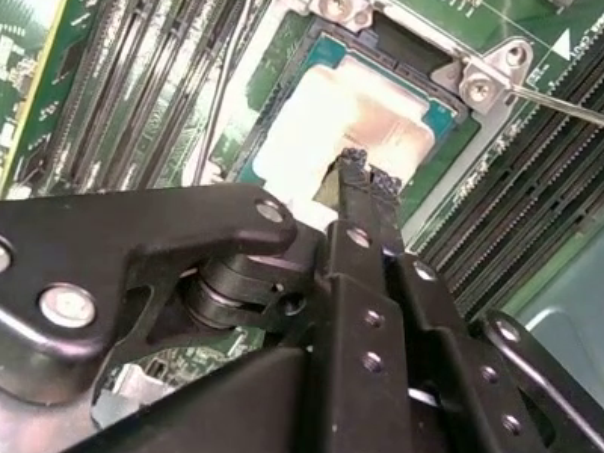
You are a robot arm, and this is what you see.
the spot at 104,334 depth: 69 mm
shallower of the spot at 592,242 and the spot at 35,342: the spot at 35,342
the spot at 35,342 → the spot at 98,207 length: 30 mm
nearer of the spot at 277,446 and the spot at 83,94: the spot at 277,446
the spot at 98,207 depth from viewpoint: 89 mm
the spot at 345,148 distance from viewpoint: 163 mm
